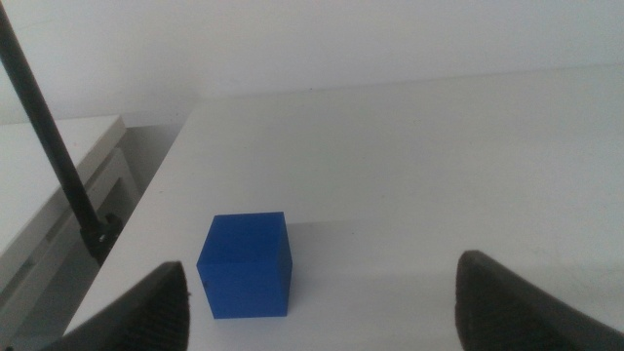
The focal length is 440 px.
Ranking the surface at (200, 290) and the surface at (600, 313) by distance from the camera, which comes out farther?
surface at (200, 290)
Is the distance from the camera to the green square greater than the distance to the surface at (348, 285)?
Can't see any green square.
The surface at (122, 277) — depth? Report lengths in inches. Round it. Leave out the unit.
13
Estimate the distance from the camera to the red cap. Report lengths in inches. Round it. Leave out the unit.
Not visible.
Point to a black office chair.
Black office chair not visible.
